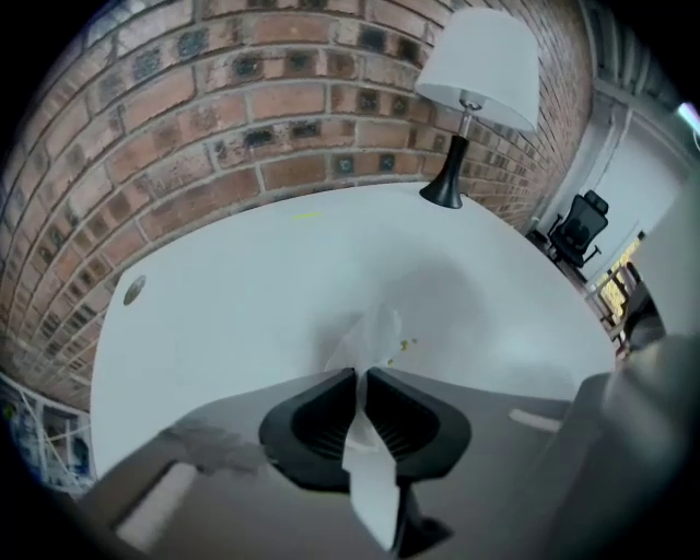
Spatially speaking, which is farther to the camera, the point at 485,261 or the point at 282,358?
the point at 485,261

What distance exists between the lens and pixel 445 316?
14.4 centimetres

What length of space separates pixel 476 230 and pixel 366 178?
242 millimetres

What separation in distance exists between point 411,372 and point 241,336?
0.144 metres

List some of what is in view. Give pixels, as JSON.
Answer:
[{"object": "red brick wall", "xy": [220, 100]}, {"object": "lamp", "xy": [473, 89]}, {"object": "black office chair", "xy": [576, 224]}]

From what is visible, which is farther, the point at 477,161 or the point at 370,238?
the point at 477,161

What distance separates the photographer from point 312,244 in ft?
0.647

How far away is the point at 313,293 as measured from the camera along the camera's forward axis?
0.154m

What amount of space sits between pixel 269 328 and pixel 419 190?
1.284 ft

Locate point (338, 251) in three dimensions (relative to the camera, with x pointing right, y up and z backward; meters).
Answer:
(-0.020, 0.041, -0.191)

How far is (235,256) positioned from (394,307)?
19.8 centimetres

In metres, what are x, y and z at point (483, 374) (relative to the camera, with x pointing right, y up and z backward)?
(0.109, -0.076, -0.110)

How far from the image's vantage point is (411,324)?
139 millimetres

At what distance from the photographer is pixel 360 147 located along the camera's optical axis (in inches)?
10.27

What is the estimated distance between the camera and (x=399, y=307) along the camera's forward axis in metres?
0.148

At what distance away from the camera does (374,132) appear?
24.7 cm

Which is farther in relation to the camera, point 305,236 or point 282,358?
point 305,236

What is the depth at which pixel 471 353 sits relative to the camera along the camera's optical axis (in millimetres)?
122
